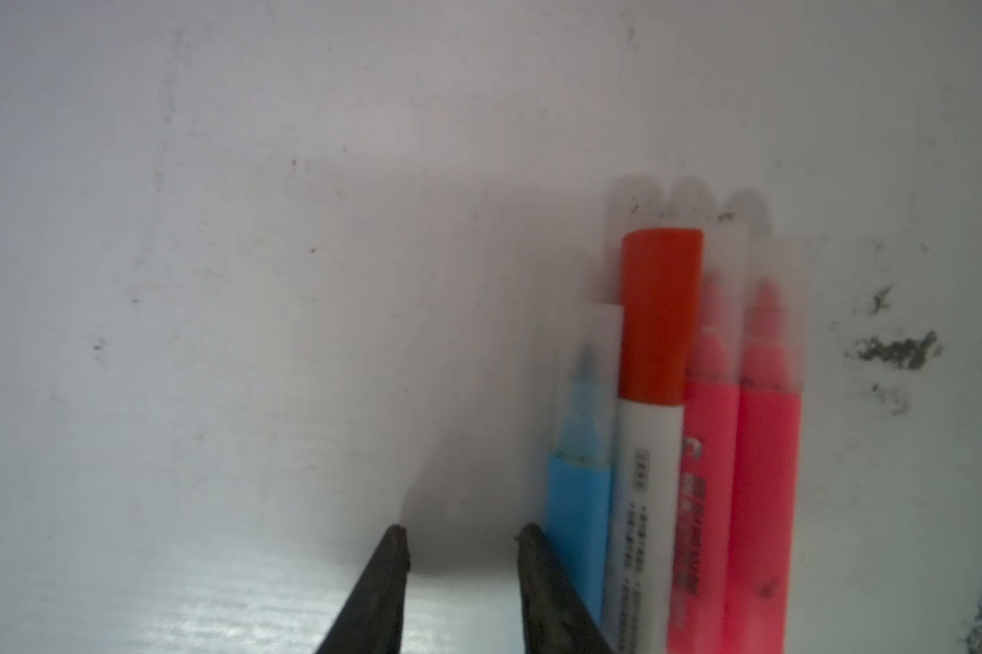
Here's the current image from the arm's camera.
To be horizontally centred in the photo, the red cap at (663,252) would need to move left.
the location of the blue pen at (581,461) relative to the red cap at (663,252), in camera left/right, up/down, forward/back: 2 cm to the left, 5 cm down and 0 cm forward
Moving the pink pen at (770,398) over to the blue pen at (581,461) requires a horizontal shift in the frame to the left.
The vertical direction in the picture that takes the pink pen at (770,398) to the red cap at (663,252) is up.
